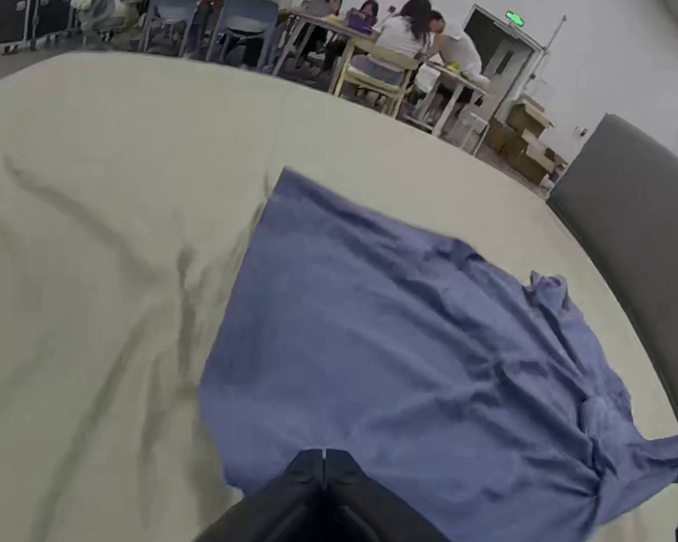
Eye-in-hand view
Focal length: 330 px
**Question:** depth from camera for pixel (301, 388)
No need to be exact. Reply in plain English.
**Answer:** Its depth is about 10 inches.

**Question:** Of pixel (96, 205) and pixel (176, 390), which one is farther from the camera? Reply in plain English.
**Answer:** The farther one is pixel (96, 205).

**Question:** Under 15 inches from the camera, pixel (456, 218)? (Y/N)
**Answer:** N

